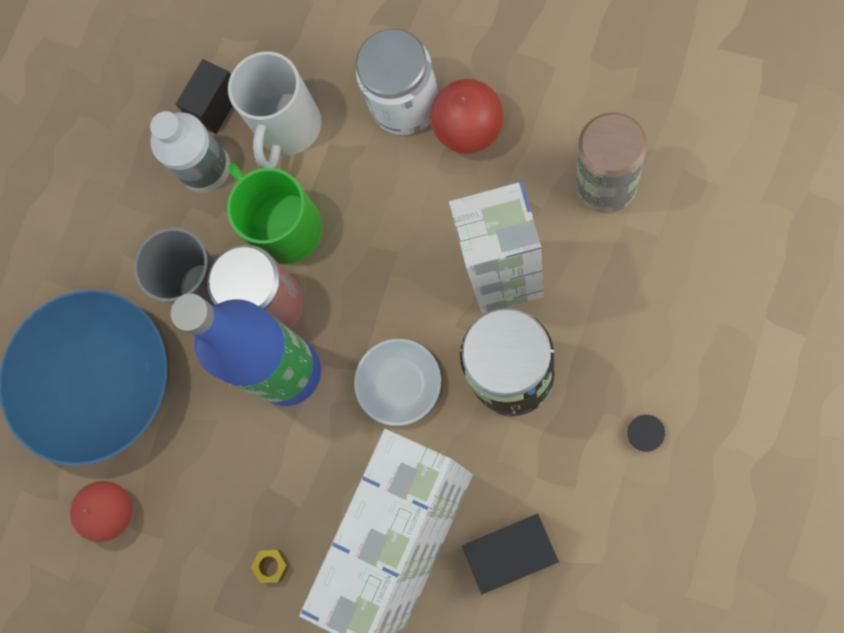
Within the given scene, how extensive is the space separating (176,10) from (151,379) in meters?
0.450

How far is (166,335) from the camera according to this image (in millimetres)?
1117

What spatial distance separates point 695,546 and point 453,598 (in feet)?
0.811

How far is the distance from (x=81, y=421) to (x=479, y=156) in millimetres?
528

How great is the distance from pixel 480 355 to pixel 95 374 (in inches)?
18.13

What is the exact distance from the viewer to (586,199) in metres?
1.063

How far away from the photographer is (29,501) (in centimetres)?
109.7

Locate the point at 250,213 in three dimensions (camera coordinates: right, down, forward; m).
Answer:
(-0.191, -0.115, 1.111)

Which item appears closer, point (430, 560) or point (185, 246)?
point (430, 560)

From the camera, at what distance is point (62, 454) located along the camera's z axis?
1.064m

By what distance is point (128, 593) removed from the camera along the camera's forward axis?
106.1 cm

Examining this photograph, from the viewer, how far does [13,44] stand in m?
1.223

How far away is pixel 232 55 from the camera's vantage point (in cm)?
118.0

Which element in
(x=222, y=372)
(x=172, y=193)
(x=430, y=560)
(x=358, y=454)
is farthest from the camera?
(x=172, y=193)

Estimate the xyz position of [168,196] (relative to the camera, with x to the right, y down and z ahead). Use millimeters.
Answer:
(-292, -138, 1152)

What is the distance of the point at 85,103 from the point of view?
119.2 cm

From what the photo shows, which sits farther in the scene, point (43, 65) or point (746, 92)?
point (43, 65)
